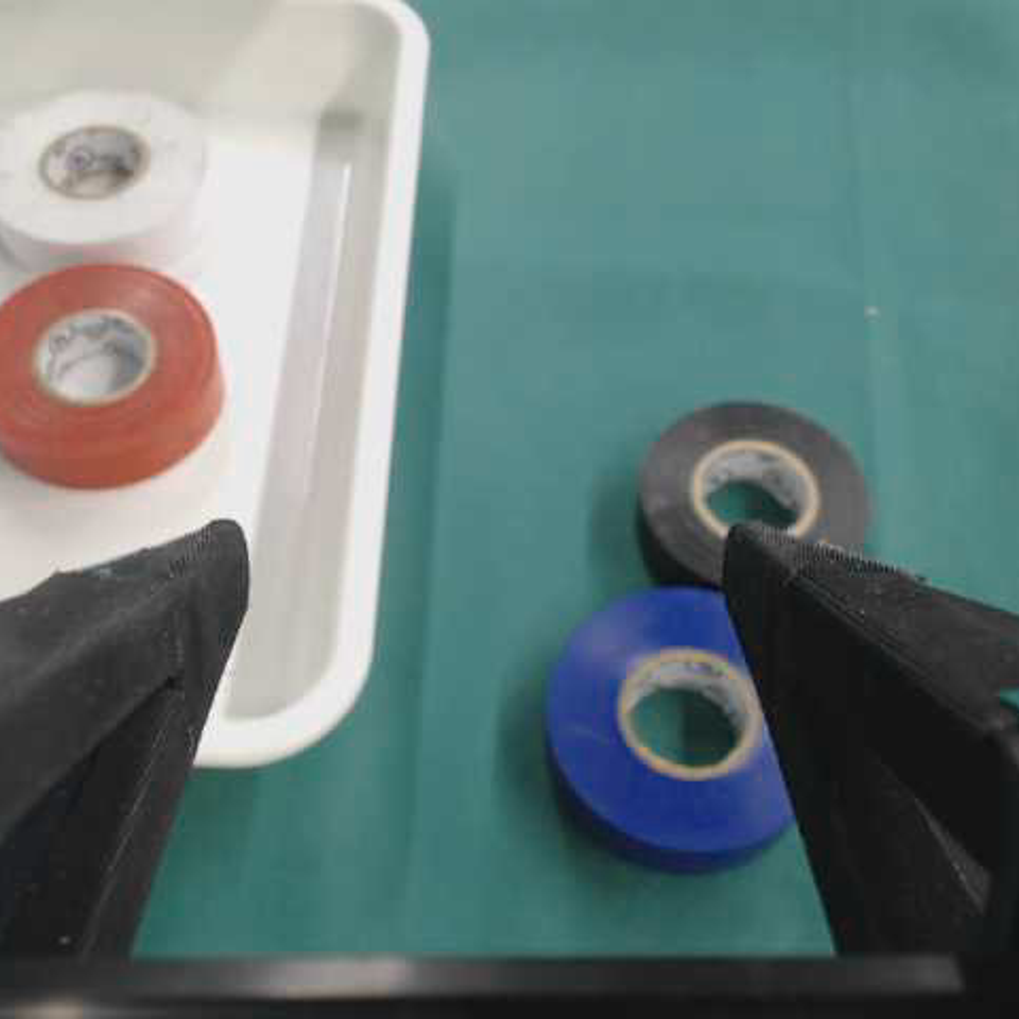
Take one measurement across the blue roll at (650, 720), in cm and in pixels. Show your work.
Physical size ≈ 7.4 cm
Opposite edges: (614, 603), (697, 869)
Apparent size = √((697 - 614)² + (869 - 603)²) = 279 px
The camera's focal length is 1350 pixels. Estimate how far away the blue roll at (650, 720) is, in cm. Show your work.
Distance = focal length · physical size / apparent size = 1350 · 7.4 / 279 = 35.8 cm
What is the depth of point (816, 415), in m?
0.436
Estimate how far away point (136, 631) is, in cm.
12.7
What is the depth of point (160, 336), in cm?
41.9
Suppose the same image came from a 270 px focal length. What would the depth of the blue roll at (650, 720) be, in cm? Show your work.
Distance = focal length · physical size / apparent size = 270 · 7.4 / 279 = 7.2 cm
